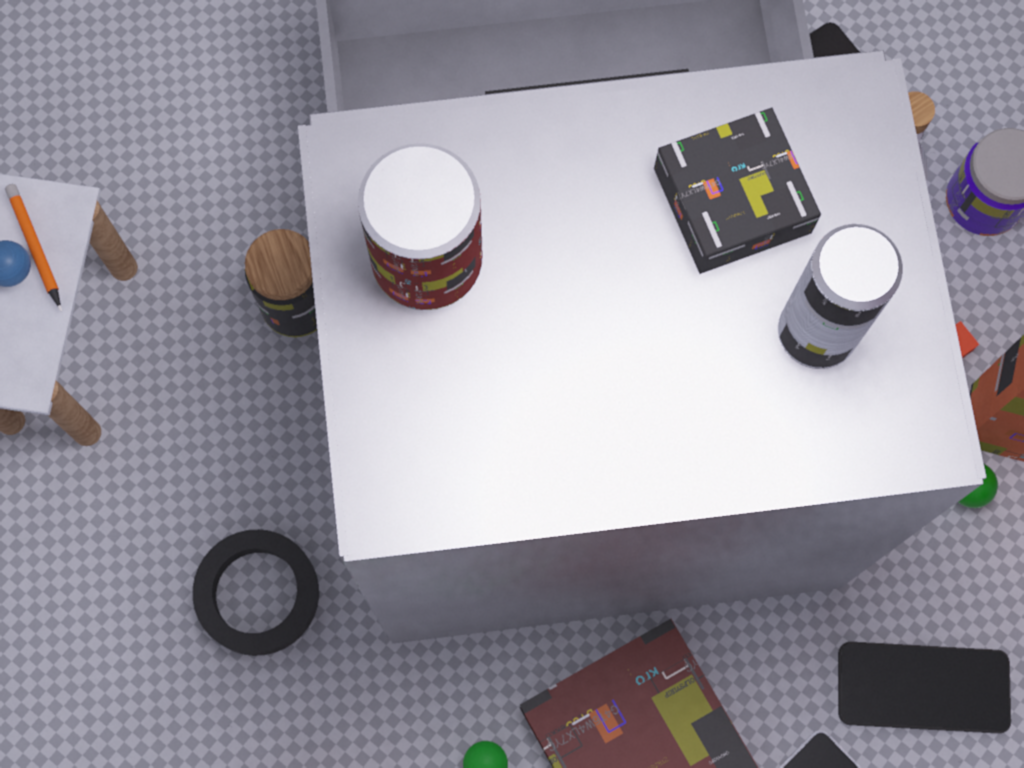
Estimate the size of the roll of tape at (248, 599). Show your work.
Real size ≈ 11.1 cm
Opposite edges: (211, 637), (300, 548)
Apparent size = √((300 - 211)² + (637 - 548)²) = 126 px
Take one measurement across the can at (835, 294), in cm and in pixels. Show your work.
Real size ≈ 5.2 cm
Opposite edges: (800, 276), (877, 317)
Apparent size = √((877 - 800)² + (317 - 276)²) = 87 px
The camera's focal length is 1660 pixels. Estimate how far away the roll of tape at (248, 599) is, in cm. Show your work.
Depth = focal length · real size / apparent size = 1660 · 11.1 / 126 = 146.2 cm
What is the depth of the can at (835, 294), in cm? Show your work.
Depth = focal length · real size / apparent size = 1660 · 5.2 / 87 = 99.2 cm
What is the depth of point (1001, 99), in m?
1.641
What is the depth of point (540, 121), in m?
1.128
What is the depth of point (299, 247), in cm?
146.5
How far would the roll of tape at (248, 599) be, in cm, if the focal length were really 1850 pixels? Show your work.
Depth = focal length · real size / apparent size = 1850 · 11.1 / 126 = 163.0 cm
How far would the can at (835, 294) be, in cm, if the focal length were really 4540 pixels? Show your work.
Depth = focal length · real size / apparent size = 4540 · 5.2 / 87 = 271.4 cm
